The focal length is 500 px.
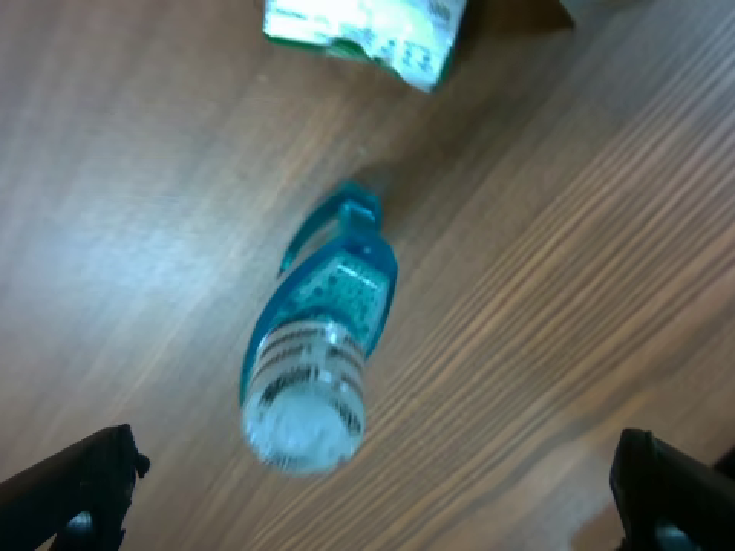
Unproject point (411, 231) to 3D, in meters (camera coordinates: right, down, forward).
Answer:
(0.025, -0.025, 0.288)

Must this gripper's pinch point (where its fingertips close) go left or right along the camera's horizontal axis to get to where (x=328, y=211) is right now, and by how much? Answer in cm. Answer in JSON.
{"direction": "left", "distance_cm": 2.0}

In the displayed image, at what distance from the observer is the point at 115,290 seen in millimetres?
296

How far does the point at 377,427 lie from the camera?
0.333m

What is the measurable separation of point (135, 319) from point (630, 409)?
32.8 centimetres

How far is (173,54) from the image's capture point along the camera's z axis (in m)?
0.253

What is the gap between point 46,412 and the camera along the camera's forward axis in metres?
0.324

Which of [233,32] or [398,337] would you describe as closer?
[233,32]

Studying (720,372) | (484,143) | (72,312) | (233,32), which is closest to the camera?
(233,32)

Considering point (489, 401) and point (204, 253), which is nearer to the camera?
point (204, 253)

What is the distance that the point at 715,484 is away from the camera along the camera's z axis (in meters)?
0.068

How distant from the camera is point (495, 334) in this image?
31.2 cm

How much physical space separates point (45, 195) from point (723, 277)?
1.326ft

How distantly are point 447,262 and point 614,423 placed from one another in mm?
171

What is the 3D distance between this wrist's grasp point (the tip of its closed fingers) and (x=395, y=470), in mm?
271

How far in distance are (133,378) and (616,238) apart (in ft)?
1.017

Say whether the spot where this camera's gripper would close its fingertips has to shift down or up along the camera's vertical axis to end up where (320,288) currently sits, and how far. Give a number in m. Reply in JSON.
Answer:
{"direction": "up", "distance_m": 0.030}

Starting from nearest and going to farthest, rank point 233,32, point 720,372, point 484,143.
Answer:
1. point 233,32
2. point 484,143
3. point 720,372

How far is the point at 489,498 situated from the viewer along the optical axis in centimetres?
35.7

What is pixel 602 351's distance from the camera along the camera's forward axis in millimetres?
319

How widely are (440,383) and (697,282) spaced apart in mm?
173

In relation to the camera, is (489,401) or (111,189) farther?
(489,401)

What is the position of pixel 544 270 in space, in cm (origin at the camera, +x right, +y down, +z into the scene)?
(10.7, -0.3, 29.8)

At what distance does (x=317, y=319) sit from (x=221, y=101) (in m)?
0.167

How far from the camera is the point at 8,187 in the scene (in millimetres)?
275

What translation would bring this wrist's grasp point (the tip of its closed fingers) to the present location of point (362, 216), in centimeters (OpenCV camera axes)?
(-0.3, -6.1, 13.4)

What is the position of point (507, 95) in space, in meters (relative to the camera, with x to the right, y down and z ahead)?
(0.075, -0.096, 0.264)
